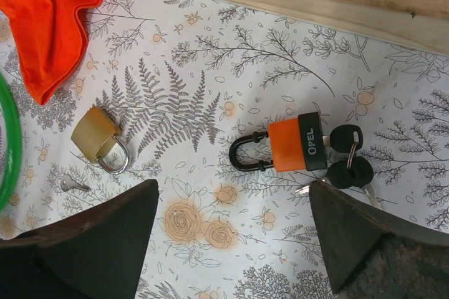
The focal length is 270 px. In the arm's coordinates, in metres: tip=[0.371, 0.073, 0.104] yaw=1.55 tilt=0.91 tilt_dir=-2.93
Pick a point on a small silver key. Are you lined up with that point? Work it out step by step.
Small silver key: at (68, 184)
Spot straight below the gripper: (265, 172)
Gap right in the image ≈ -0.233 m
Gap up in the image ≈ -0.017 m
Image right, in the arm's axes = (cos(yaw), sin(yaw)) = (cos(1.55), sin(1.55)) = (0.021, 1.000)
Image up, in the arm's axes = (-sin(yaw), cos(yaw)) = (-1.000, 0.021)
Move = gap right × image right + gap up × image up = -0.233 × (0.021, 1.000) + (-0.017) × (-1.000, 0.021) = (0.012, -0.233) m
New position = tip + move = (0.371, 0.073) + (0.012, -0.233) = (0.383, -0.160) m
Distance to move = √(0.012² + (-0.233)²) = 0.233 m
Lined up (within 0.02 m)? 0.233 ≥ 0.02, so no
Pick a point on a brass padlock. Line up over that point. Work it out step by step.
Brass padlock: at (95, 134)
Spot straight below the gripper: (265, 172)
Gap right in the image ≈ -0.173 m
Gap up in the image ≈ 0.038 m
Image right, in the arm's axes = (cos(yaw), sin(yaw)) = (cos(1.55), sin(1.55)) = (0.021, 1.000)
Image up, in the arm's axes = (-sin(yaw), cos(yaw)) = (-1.000, 0.021)
Move = gap right × image right + gap up × image up = -0.173 × (0.021, 1.000) + 0.038 × (-1.000, 0.021) = (-0.042, -0.172) m
New position = tip + move = (0.371, 0.073) + (-0.042, -0.172) = (0.329, -0.099) m
Distance to move = √((-0.042)² + (-0.172)²) = 0.177 m
Lined up already (within 0.02 m)? 0.177 ≥ 0.02, so no
